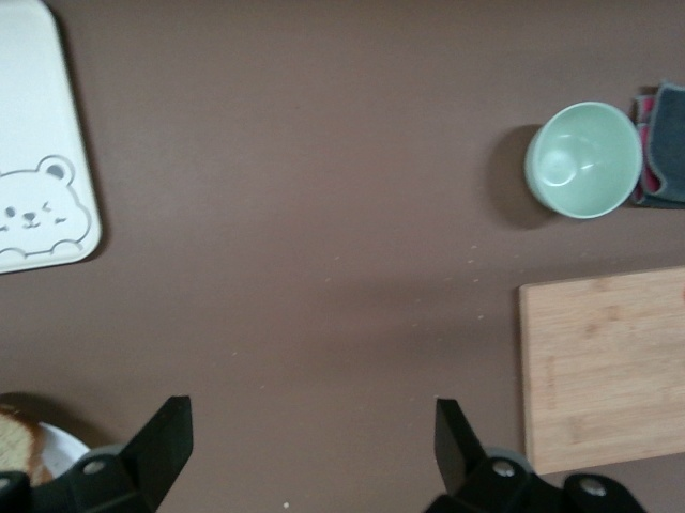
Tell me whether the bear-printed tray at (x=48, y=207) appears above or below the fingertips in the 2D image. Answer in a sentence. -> In the 2D image, the bear-printed tray at (x=48, y=207) is above the fingertips.
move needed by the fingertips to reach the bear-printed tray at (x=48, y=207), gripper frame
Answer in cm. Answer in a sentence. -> I'd say 29.9 centimetres to the left, 8.1 centimetres up and 28.2 centimetres forward.
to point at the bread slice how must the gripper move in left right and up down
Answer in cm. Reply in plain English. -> Needs 30.2 centimetres to the left and 14.3 centimetres down to point at the bread slice.
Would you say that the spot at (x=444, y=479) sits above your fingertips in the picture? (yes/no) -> No.
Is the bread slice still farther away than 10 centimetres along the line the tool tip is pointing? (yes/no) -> yes
